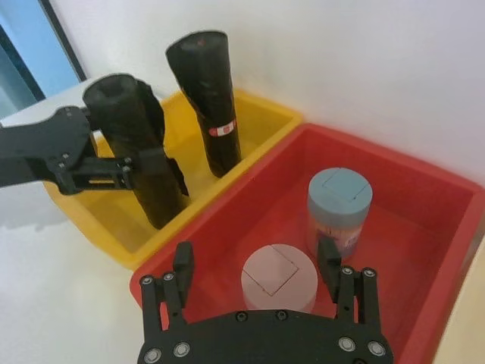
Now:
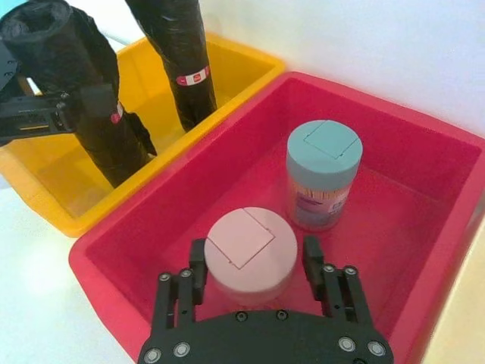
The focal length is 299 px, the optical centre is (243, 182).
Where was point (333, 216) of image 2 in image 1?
[349, 250]
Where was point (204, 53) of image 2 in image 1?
[233, 109]
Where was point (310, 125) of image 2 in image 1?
[327, 172]
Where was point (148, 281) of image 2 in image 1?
[186, 309]
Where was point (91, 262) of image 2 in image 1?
hidden
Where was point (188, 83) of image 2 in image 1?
[218, 134]
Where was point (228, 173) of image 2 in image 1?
[254, 211]
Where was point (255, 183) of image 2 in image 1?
[277, 220]
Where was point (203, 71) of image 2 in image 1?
[231, 124]
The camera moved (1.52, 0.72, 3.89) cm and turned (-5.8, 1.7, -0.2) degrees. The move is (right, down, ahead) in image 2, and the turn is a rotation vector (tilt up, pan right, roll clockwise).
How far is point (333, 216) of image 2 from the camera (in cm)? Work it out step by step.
Match in image 1: (349, 250)
Lens distortion: small
With the camera's turn undone = (349, 250) rotated by (5.8, -1.7, 0.2) degrees = (337, 219)
Shift in x = 337 - 333 = 4 px, too small to triangulate
Estimated depth ~ 22.9 cm
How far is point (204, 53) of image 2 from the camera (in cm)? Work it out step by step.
Match in image 1: (233, 109)
Lens distortion: small
With the camera's turn undone = (233, 109) rotated by (5.8, -1.7, 0.2) degrees = (224, 76)
Shift in y = 76 - 53 = 23 px
Pixels from centre = 76 - 182 = -106 px
Depth = (focal length * move down - pixels from centre * move ahead) / shift = (299 * 0.72 - (-106) * 3.89) / 23 = (215.28 - (-412.34)) / 23 = 627.62 / 23 = 27.3 cm
